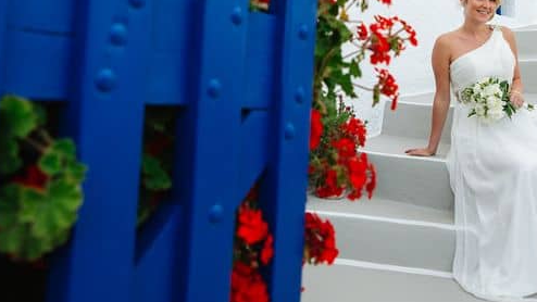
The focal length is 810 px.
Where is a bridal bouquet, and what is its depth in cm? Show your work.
Pixel: (489, 99)
Edge pixels: (456, 92), (533, 109)
Apparent span = sqrt((533 - 456)^2 + (109 - 92)^2) = 79 px
Real span: about 31.6 cm
Distance = focal length * real span / apparent span = 810 * 31.6 / 79 = 324.0 cm
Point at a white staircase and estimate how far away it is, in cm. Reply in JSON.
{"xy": [425, 181], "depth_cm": 344.9}
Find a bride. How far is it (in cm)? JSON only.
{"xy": [504, 174], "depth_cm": 313.3}
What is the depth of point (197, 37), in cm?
167.1
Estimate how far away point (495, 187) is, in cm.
314.3
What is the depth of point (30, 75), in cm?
150.3
